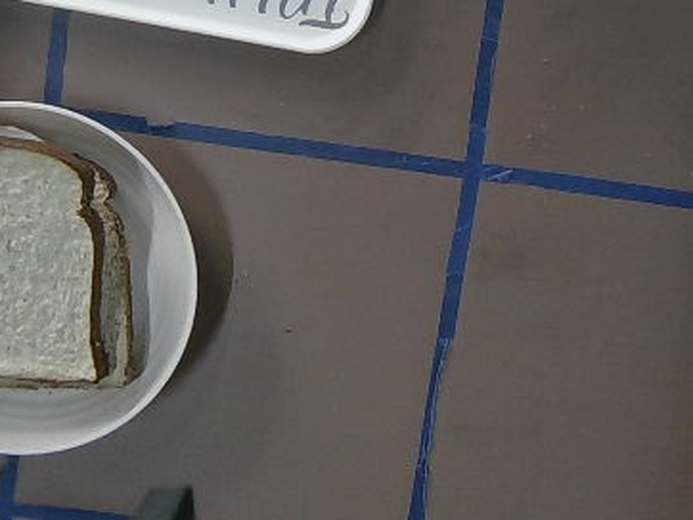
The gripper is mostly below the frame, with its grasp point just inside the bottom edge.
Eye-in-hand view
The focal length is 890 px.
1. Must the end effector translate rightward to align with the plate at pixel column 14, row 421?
nope
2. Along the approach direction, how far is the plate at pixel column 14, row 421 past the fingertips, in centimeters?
Approximately 33.9cm.
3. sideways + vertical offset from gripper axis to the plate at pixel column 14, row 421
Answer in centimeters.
Go 23.1cm left and 11.8cm down.
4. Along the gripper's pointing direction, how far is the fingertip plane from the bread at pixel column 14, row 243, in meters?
I'd say 0.309m.
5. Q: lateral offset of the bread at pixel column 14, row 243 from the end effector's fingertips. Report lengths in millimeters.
From here, 213mm left.
